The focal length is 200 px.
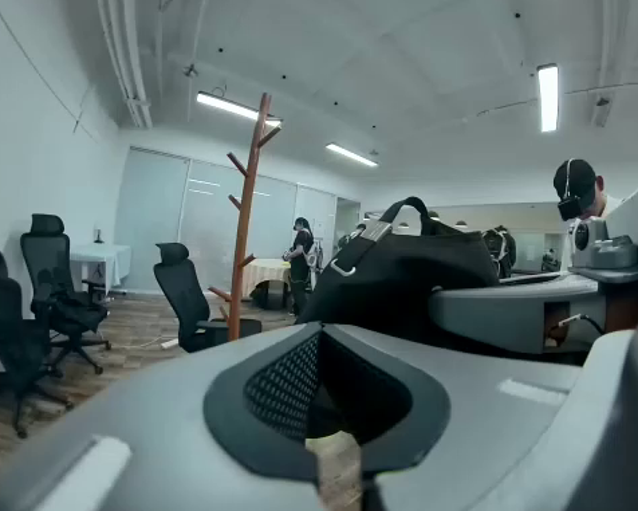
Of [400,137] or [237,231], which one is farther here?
[400,137]

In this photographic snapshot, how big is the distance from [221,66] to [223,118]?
3.271 ft

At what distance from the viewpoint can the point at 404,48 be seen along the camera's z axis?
5.437ft

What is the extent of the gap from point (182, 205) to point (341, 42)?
11.100 feet

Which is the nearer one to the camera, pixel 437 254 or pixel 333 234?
pixel 437 254

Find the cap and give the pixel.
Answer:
(577, 179)

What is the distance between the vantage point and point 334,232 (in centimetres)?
487.9

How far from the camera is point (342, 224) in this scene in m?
5.043

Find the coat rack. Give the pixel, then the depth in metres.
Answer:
[245,220], 0.580 metres

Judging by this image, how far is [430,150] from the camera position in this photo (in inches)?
157.30

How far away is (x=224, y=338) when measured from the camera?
46.65 inches

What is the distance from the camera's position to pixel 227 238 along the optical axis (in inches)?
135.48

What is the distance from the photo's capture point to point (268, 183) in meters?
3.756

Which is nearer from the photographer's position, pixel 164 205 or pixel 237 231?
pixel 237 231

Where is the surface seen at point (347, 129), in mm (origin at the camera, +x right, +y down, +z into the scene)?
(605, -2633, 3701)

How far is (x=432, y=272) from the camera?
122 millimetres

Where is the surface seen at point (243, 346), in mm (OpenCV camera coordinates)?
(-34, 42, 87)

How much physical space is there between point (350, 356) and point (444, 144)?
5.284 meters

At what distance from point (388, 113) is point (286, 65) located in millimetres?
2048
